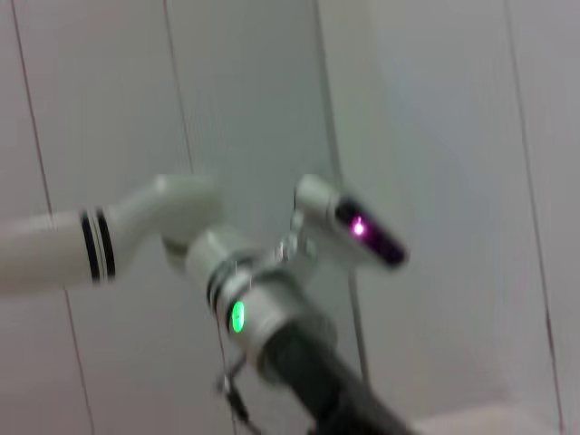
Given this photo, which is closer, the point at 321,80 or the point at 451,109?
the point at 451,109

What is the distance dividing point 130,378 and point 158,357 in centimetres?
9.1

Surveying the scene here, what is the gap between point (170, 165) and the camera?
147.4cm

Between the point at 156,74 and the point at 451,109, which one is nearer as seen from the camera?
the point at 451,109

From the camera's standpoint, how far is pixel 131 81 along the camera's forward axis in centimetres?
145.2

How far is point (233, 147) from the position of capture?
1482 mm

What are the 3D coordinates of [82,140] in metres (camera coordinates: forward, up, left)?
(1.449, 0.207, 0.561)

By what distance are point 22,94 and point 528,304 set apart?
1.318 meters

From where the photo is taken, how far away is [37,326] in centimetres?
144.8

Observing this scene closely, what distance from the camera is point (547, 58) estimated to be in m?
0.565

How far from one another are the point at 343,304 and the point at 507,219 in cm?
82.6

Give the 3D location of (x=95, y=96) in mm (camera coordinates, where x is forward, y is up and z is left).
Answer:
(1446, 321, 524)

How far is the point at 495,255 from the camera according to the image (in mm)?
702

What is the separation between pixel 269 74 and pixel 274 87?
35 millimetres

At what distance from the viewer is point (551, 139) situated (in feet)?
1.888

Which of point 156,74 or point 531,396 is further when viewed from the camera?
point 156,74

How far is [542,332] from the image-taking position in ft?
2.084

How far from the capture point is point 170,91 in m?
1.462

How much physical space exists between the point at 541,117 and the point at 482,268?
9.04 inches

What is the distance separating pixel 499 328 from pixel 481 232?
0.127 metres

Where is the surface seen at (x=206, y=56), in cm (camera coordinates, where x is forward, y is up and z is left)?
(146.3, 43.1, 23.9)
